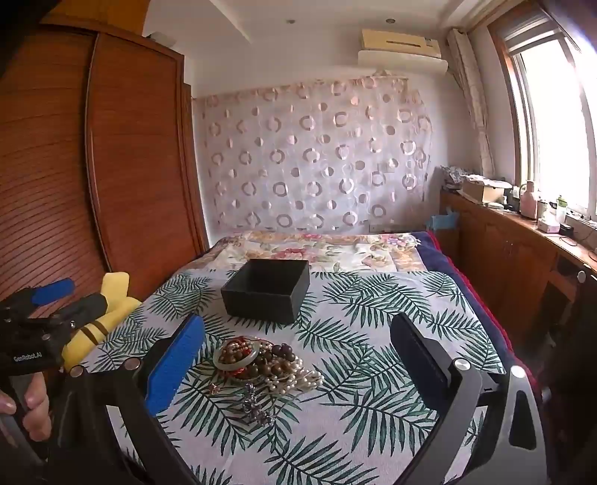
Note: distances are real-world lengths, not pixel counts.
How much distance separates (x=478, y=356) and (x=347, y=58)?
95.94 inches

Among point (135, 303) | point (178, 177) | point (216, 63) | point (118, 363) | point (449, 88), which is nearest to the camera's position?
point (118, 363)

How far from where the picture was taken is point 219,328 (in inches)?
14.32

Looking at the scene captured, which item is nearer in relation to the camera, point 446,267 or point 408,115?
point 446,267

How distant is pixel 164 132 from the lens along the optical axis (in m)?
1.048

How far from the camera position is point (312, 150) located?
200.7cm

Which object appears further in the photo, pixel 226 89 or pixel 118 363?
pixel 226 89

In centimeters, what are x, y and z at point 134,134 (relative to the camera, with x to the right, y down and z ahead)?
(-81.4, -58.7, 81.8)

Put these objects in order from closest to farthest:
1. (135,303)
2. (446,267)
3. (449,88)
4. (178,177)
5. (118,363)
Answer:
(118,363), (135,303), (446,267), (178,177), (449,88)

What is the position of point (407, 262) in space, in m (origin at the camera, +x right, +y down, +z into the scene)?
(0.579, 0.056, 1.112)

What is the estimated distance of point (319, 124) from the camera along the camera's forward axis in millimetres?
1897

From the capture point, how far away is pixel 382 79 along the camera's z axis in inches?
63.27

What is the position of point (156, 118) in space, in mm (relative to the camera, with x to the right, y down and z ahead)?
(-790, -746, 950)

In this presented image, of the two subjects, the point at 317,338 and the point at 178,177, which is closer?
the point at 317,338

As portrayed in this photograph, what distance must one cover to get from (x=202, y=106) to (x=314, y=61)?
4.133 ft

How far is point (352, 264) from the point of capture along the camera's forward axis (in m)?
1.158

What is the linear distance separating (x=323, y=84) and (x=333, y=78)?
0.114m

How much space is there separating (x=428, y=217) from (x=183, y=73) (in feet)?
8.083

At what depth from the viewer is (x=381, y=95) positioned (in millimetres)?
1679

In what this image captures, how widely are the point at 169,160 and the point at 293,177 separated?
1.242 meters

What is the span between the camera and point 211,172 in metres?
2.224

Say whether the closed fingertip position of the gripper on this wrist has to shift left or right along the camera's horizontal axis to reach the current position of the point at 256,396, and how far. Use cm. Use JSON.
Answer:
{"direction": "left", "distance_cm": 5.1}

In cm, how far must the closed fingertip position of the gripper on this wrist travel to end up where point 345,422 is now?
17.0

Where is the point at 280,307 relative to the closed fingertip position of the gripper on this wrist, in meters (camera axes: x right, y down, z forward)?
(-0.028, 0.051, 0.224)

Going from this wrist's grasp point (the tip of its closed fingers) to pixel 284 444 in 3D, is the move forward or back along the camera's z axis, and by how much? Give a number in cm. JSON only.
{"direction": "forward", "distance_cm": 4.7}

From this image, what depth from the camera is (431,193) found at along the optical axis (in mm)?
1937

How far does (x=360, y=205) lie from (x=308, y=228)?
0.564 meters
